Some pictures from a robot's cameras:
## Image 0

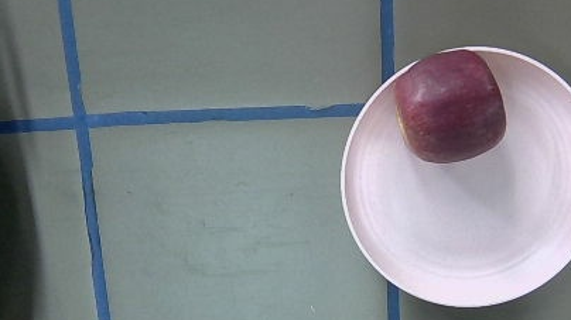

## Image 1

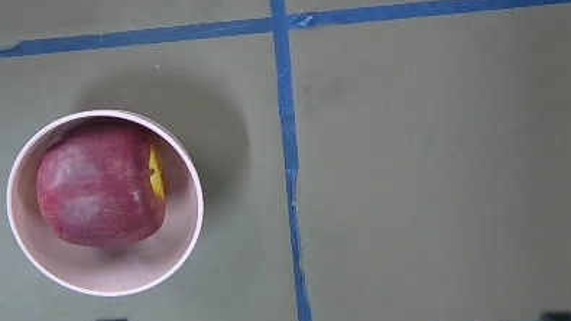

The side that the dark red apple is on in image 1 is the left.
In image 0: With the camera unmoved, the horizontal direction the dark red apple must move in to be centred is left.
